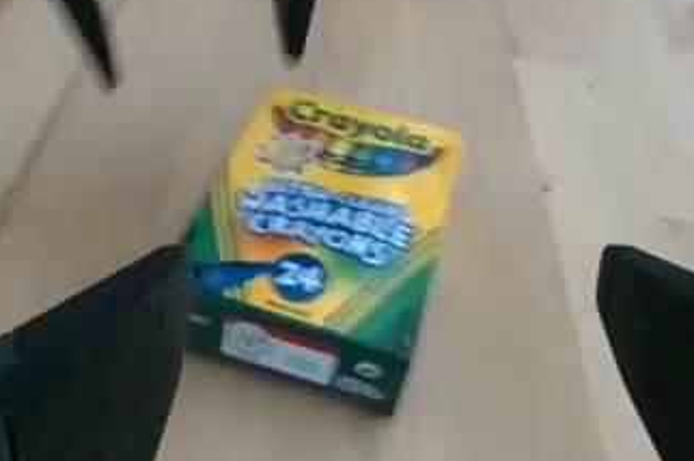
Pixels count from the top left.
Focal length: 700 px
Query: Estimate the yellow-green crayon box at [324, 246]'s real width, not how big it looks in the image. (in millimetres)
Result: About 69 mm
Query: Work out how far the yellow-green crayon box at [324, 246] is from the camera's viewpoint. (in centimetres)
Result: About 20 cm
